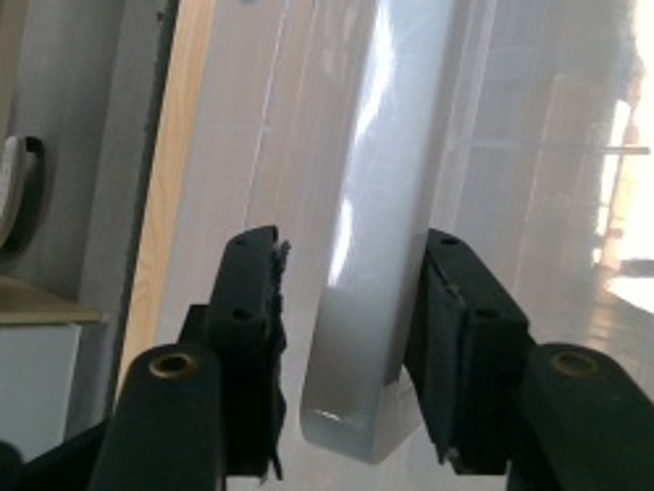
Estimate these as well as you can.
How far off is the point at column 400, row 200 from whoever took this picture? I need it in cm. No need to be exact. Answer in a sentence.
The point at column 400, row 200 appears at a camera distance of 10 cm.
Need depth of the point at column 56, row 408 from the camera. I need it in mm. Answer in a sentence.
The z-distance from the camera to the point at column 56, row 408 is 1411 mm.
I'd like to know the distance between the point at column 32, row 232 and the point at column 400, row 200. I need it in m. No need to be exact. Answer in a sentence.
From the point at column 32, row 232 to the point at column 400, row 200 it is 1.91 m.
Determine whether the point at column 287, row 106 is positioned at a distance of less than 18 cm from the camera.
Nope
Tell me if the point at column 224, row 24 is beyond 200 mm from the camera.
Yep
